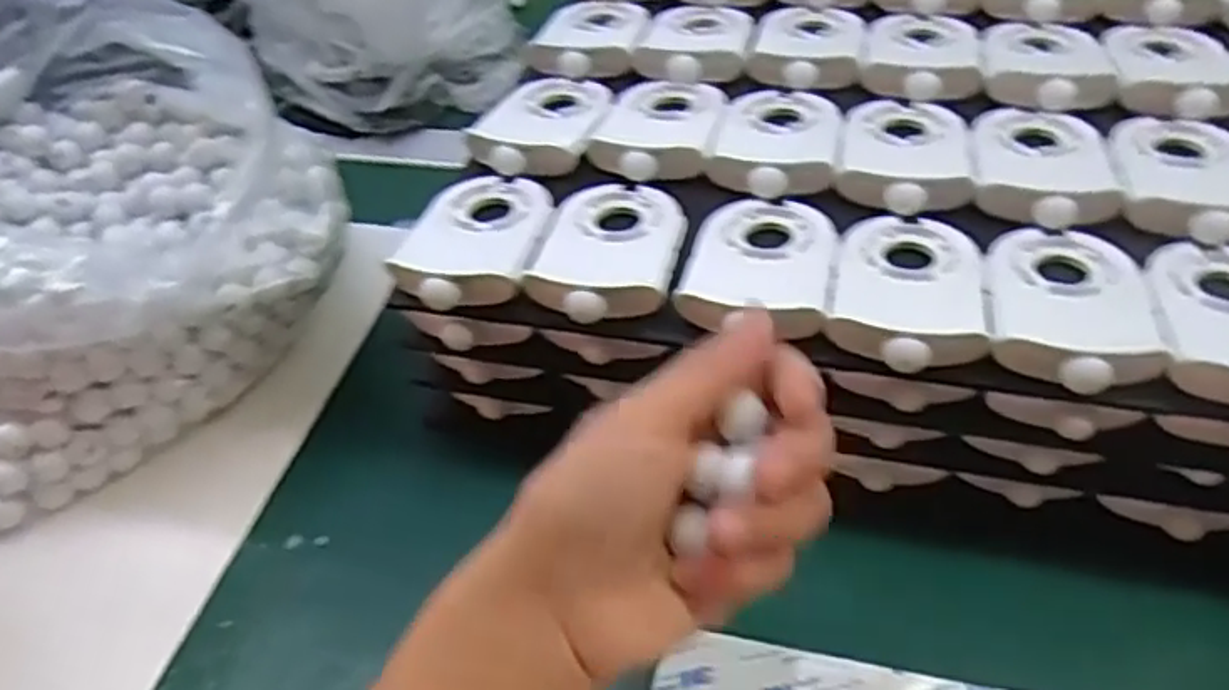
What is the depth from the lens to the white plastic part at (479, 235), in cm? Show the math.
Opposite edges: (386, 260), (528, 259)
True size across the view ≈ 6.3 cm
Apparent size = √((528 - 386)² + (260 - 259)²) = 142 px
Focal length ≈ 940 px
Distance = focal length × true size / apparent size = 940 × 6.3 / 142 = 41.7 cm
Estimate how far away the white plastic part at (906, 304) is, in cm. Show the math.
Opposite edges: (825, 321), (986, 321)
True size across the view ≈ 6.4 cm
Apparent size = 986 - 825 = 161 px
Distance = focal length × true size / apparent size = 940 × 6.4 / 161 = 37.4 cm
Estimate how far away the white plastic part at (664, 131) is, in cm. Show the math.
Opposite edges: (591, 135), (712, 135)
True size across the view ≈ 6.0 cm
Apparent size = 712 - 591 = 121 px
Distance = focal length × true size / apparent size = 940 × 6.0 / 121 = 46.6 cm
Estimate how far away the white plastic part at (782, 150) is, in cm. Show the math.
Opposite edges: (711, 150), (838, 149)
True size across the view ≈ 6.0 cm
Apparent size = √((838 - 711)² + (150 - 149)²) = 127 px
Distance = focal length × true size / apparent size = 940 × 6.0 / 127 = 44.4 cm
